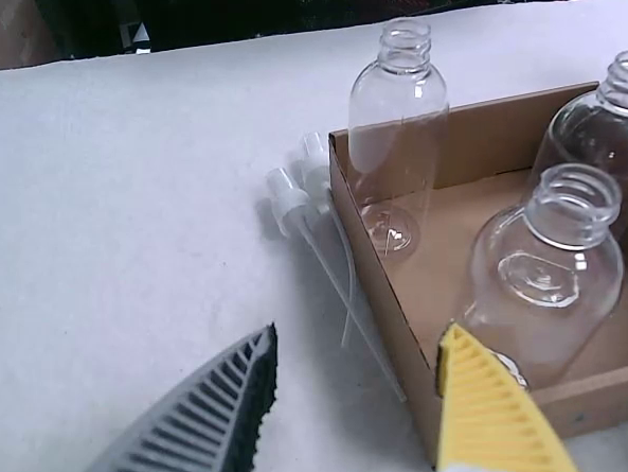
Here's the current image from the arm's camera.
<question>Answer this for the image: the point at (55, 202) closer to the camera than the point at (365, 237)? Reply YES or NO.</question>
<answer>NO</answer>
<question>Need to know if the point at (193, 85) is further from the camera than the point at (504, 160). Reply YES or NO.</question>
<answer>YES</answer>
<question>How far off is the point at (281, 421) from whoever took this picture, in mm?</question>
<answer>The camera is 199 millimeters from the point at (281, 421).</answer>
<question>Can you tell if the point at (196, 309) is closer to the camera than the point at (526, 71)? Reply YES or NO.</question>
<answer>YES</answer>
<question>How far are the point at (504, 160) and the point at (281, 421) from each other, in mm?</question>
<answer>Close to 177 millimeters.</answer>
